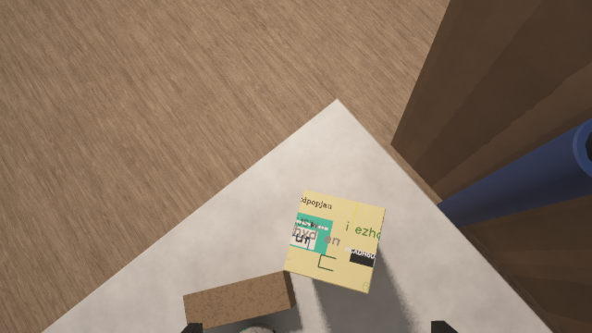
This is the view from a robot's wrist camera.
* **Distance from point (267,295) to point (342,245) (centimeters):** 17.8
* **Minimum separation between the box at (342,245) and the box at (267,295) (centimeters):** 2.4
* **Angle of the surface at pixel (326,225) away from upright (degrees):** 90
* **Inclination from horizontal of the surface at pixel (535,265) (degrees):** 90
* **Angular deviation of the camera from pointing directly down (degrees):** 15
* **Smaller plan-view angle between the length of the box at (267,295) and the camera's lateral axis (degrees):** 14
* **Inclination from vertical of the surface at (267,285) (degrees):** 90
